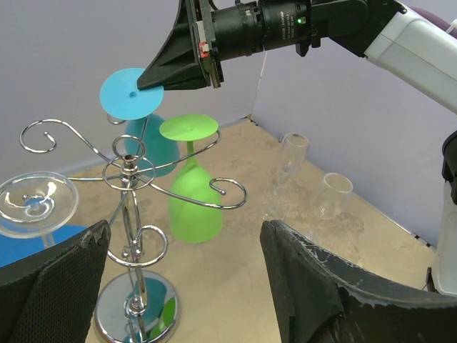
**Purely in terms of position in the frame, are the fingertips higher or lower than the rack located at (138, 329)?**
higher

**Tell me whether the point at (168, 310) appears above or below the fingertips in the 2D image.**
below

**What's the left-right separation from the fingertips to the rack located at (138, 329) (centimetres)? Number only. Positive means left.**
10.7

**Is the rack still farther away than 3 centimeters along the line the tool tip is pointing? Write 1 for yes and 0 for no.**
1

